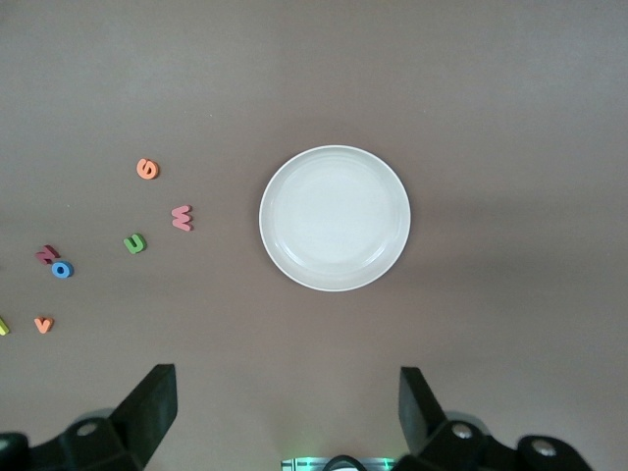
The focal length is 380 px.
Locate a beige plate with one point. (334,217)
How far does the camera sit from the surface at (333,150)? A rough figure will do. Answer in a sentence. As far as I can tell, the surface at (333,150) is 0.48 m from the camera.
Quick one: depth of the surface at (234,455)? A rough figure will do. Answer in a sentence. From the viewpoint of this photo, the surface at (234,455) is 0.65 m away.
